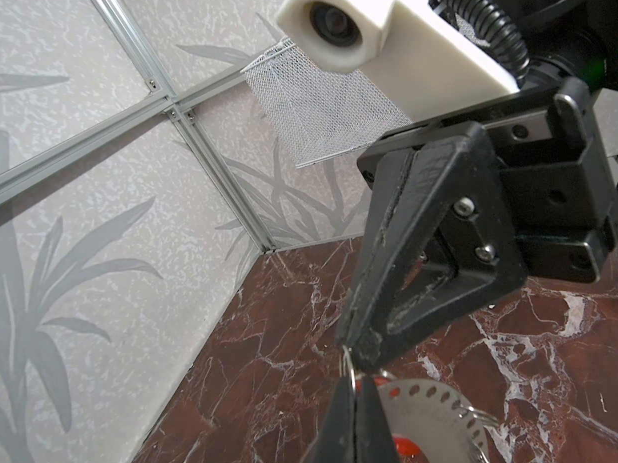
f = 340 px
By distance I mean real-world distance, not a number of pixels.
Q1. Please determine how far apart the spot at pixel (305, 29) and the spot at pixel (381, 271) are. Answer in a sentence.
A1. The distance separating the spot at pixel (305, 29) and the spot at pixel (381, 271) is roughly 81mm.

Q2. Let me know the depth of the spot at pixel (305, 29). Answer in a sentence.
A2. The camera depth at the spot at pixel (305, 29) is 112mm.

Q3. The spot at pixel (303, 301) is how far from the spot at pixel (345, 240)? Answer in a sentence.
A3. As the crow flies, the spot at pixel (345, 240) to the spot at pixel (303, 301) is 154mm.

